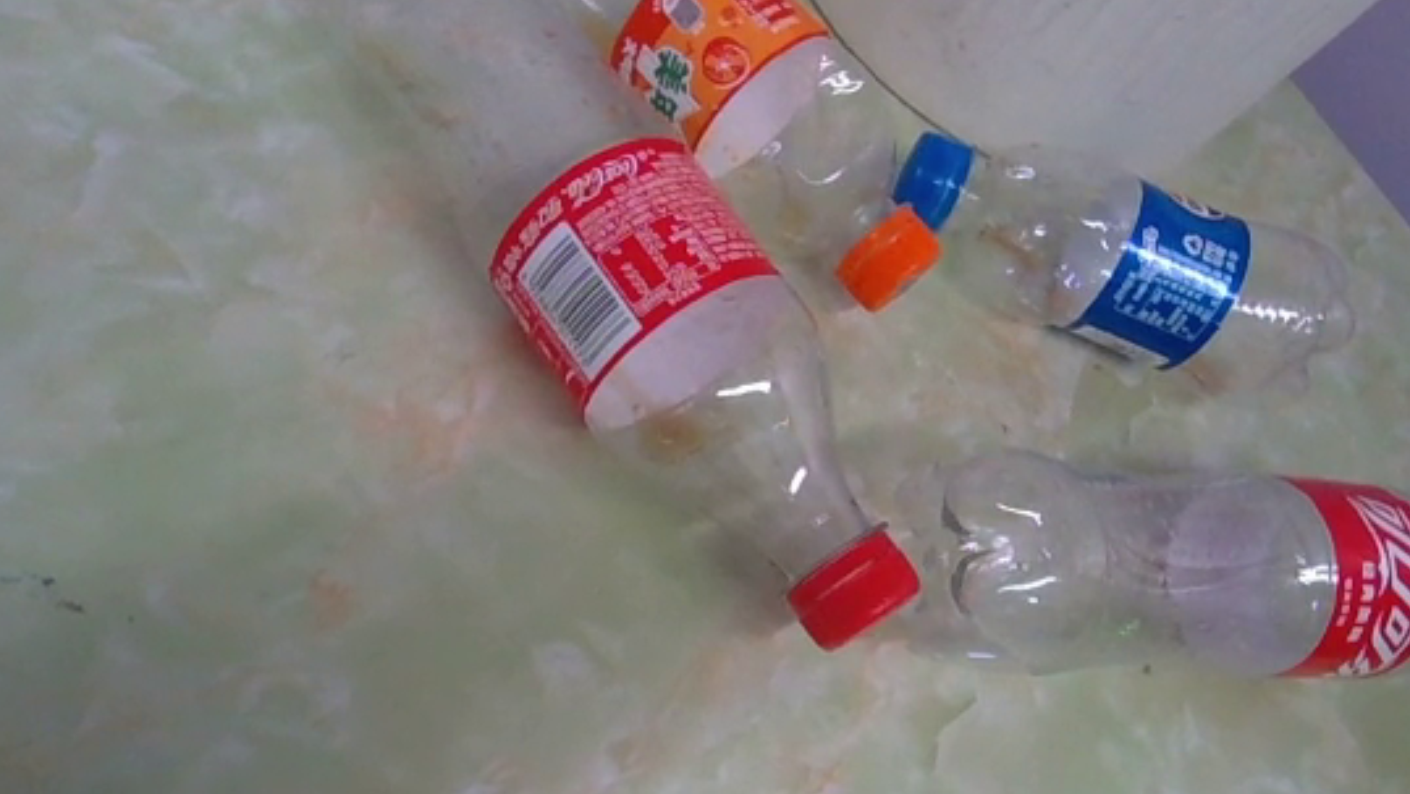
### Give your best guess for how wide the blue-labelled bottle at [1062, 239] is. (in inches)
2.1 inches

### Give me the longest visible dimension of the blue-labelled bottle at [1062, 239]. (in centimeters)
15.7 centimeters

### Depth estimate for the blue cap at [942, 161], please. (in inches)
13.4 inches

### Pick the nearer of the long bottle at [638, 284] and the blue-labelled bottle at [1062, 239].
The long bottle

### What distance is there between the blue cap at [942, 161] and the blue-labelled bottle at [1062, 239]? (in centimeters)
4.8 centimeters

